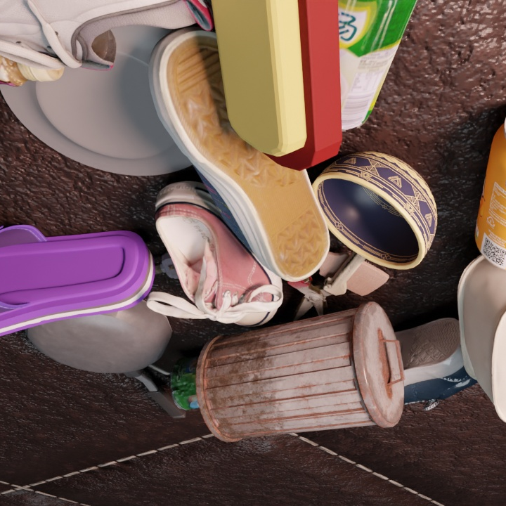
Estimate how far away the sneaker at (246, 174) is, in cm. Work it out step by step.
Edges: (162, 39), (316, 270)
Physical size parallel to the image plane ≈ 22.5 cm
Size in pixels = sqrt((316 - 162)^2 + (270 - 39)^2) = 278 px
Focal length ≈ 640 px
Distance = focal length * physical size / size in pixels = 640 * 22.5 / 278 = 51.8 cm
